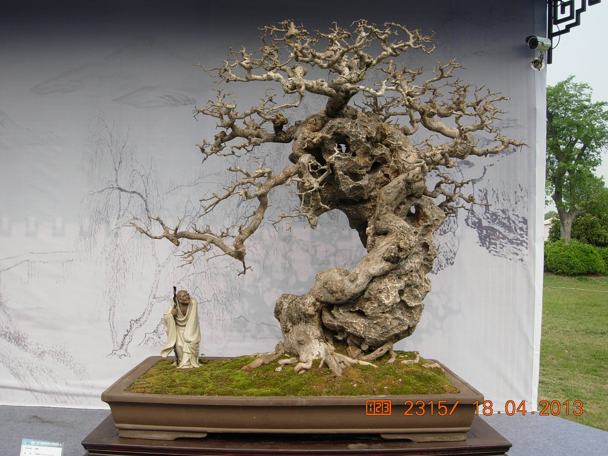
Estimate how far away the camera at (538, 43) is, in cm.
350.0
